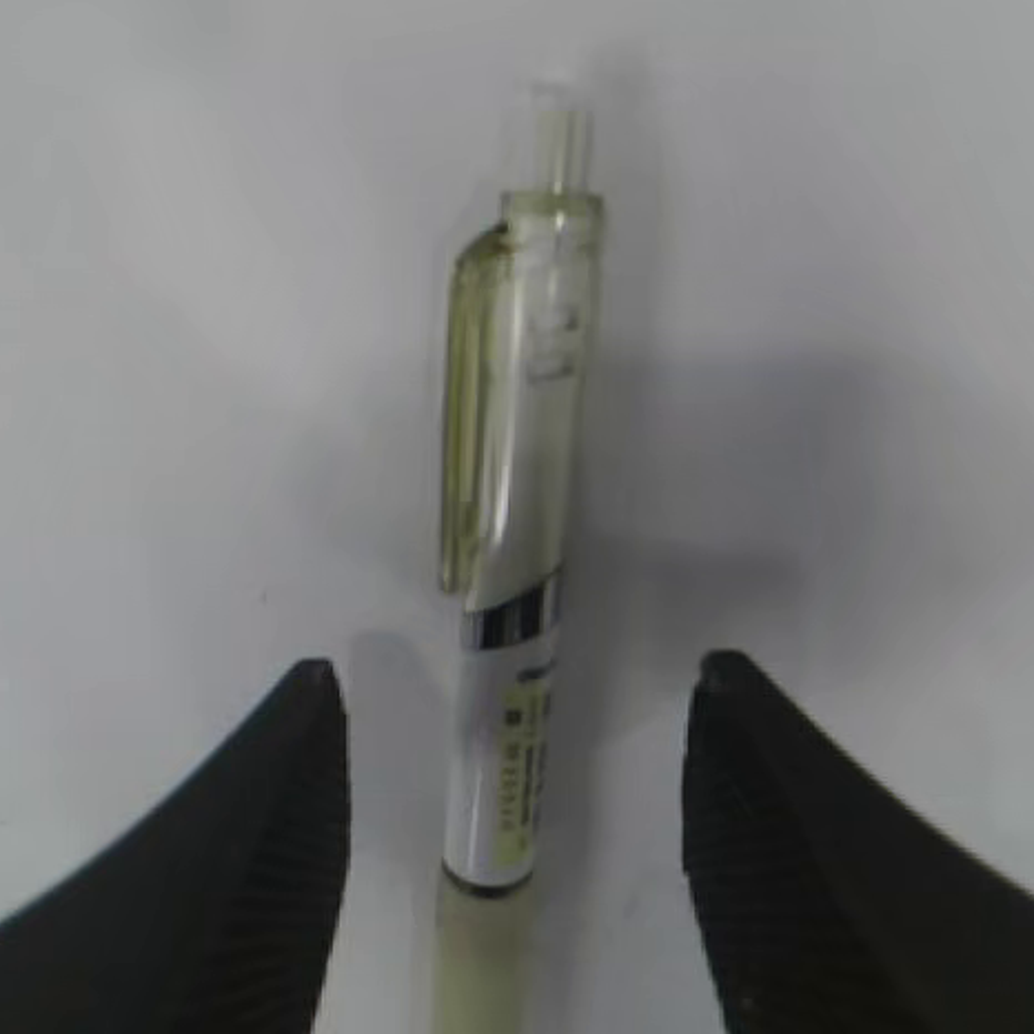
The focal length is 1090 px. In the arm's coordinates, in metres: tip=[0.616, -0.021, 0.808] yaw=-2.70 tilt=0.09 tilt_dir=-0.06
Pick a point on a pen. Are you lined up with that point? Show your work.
Pen: at (515, 613)
Spot straight below the gripper: (511, 657)
Gap right in the picture ≈ 0.000 m
Gap up in the picture ≈ 0.005 m
Picture right, in the arm's axes = (cos(yaw), sin(yaw)) = (cos(-2.70), sin(-2.70)) = (-0.904, -0.427)
Picture up, in the arm's axes = (-sin(yaw), cos(yaw)) = (0.427, -0.904)
Move = gap right · picture right + gap up · picture up = 0.000 · (-0.904, -0.427) + 0.005 · (0.427, -0.904) = (0.002, -0.005) m
Goal = tip + move = (0.616, -0.021) + (0.002, -0.005) = (0.618, -0.026) m
Distance to move = √(0.002² + (-0.005)²) = 0.005 m
Lined up (within 0.02 m)? 0.005 < 0.02, so yes
